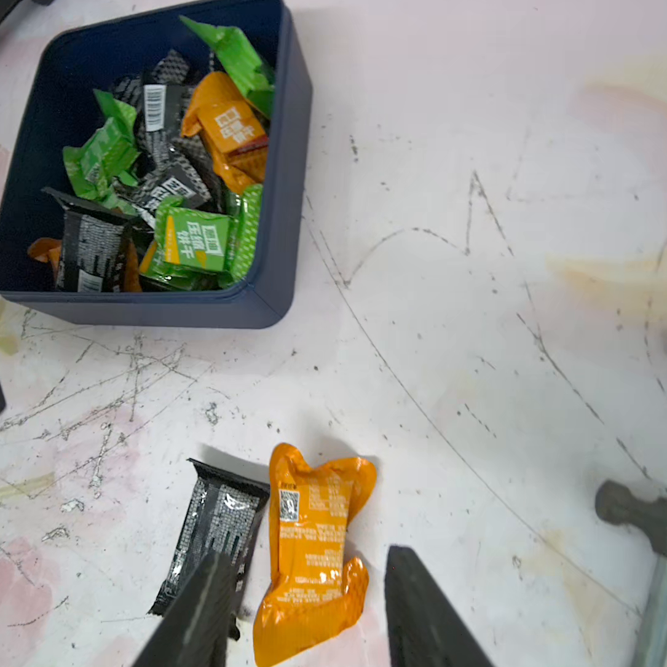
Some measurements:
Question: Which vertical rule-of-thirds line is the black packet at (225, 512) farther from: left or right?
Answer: right

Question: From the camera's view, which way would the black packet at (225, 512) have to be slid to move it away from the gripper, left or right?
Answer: left

